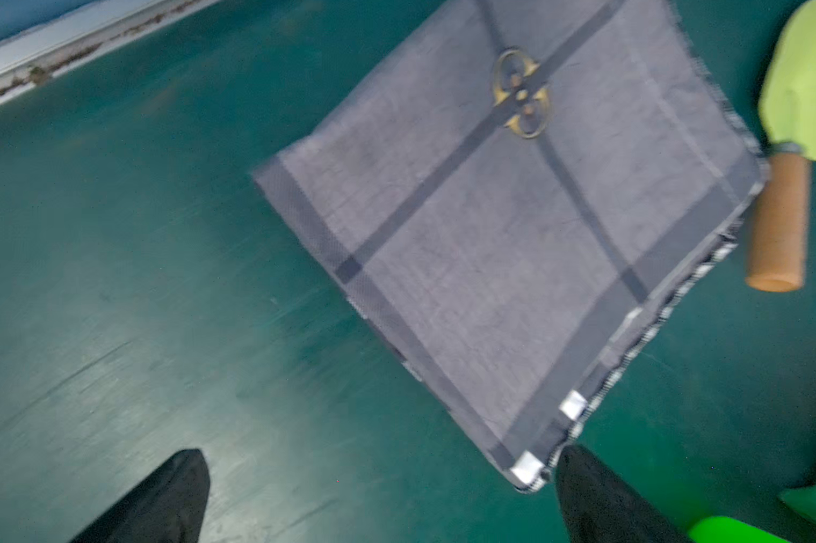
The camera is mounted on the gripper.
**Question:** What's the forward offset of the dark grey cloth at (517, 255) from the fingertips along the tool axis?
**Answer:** 10.0 centimeters

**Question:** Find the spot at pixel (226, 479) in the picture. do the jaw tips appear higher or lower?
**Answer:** Higher

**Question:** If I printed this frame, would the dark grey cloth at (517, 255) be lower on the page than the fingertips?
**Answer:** No

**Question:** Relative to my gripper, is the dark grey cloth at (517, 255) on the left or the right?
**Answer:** Right

